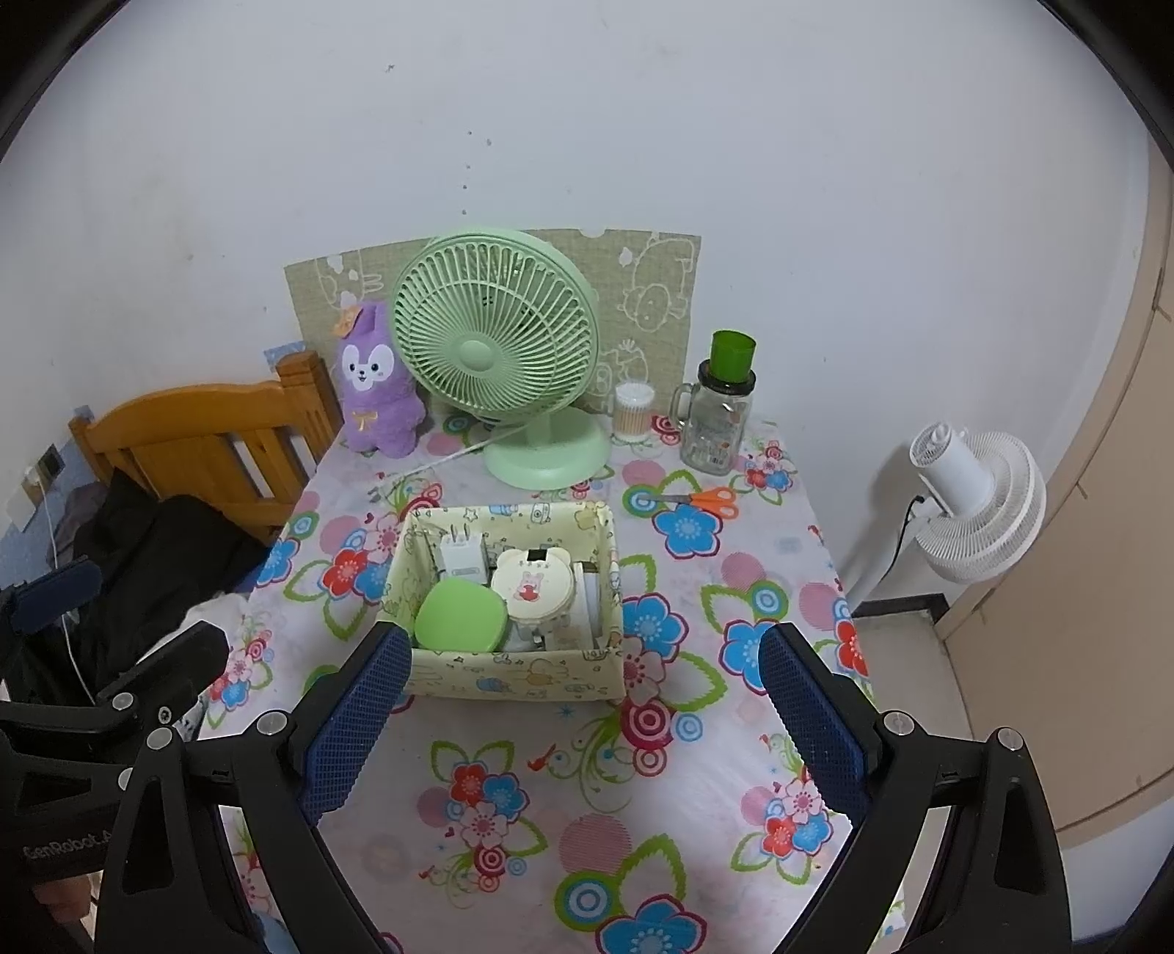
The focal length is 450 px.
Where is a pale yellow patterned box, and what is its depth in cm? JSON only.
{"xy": [580, 674], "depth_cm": 32.3}
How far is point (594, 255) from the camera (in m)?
0.522
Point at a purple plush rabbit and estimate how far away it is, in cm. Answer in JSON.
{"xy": [381, 402], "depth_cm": 56.5}
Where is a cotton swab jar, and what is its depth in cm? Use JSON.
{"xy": [633, 395], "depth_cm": 59.7}
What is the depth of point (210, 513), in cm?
79.0
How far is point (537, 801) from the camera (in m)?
0.313
